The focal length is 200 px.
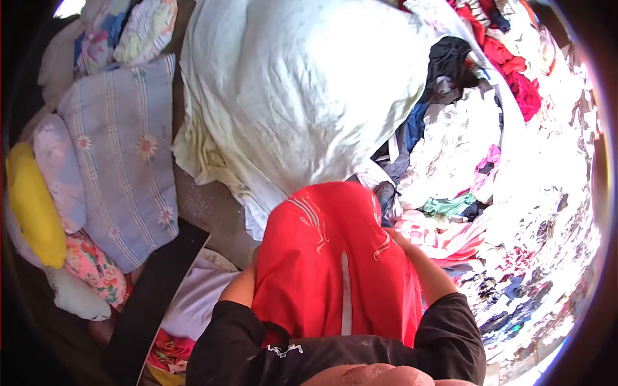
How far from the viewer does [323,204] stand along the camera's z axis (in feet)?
2.552

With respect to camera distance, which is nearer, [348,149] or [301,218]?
[301,218]

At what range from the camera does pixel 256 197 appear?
1.101 metres

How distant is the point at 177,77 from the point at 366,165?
1.247 metres

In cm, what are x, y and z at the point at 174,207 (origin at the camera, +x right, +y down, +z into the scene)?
(-101.3, 18.7, 128.9)

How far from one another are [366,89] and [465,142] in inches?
18.50

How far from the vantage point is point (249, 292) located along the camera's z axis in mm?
511

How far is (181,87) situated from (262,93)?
630mm

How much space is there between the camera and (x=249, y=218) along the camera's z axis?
1212 mm

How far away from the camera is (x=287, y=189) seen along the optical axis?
1057 mm

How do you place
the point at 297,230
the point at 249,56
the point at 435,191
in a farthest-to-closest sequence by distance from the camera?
1. the point at 435,191
2. the point at 249,56
3. the point at 297,230

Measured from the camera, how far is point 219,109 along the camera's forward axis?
37.14 inches

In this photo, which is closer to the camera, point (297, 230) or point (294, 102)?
point (297, 230)

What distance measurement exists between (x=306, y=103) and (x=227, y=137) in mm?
479

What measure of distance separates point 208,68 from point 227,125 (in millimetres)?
345

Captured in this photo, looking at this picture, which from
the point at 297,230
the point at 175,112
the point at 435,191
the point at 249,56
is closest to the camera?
the point at 297,230

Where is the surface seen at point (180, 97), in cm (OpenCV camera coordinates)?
(-78.7, -54.5, 98.0)

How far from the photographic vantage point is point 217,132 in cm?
99.5

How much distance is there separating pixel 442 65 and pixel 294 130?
75.1cm

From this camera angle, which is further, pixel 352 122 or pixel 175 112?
pixel 175 112

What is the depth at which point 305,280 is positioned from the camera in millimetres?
513

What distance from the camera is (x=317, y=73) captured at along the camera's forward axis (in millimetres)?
678

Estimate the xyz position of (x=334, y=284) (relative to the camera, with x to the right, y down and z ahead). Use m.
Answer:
(0.086, 0.303, 0.530)
